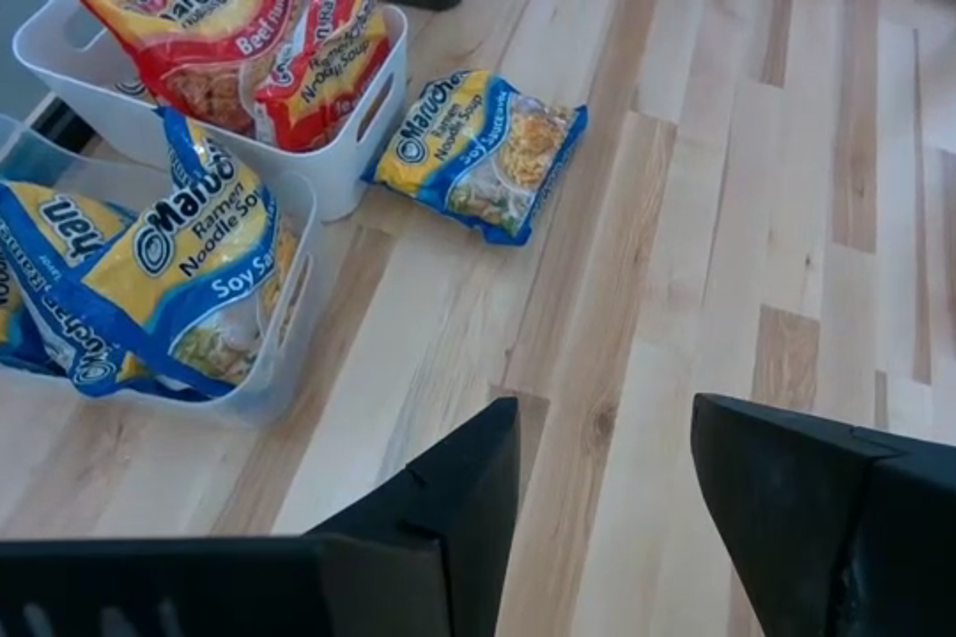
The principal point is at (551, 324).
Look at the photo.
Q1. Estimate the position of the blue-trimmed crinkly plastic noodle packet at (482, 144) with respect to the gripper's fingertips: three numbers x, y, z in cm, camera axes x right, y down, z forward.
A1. -5.9, -14.6, 29.3

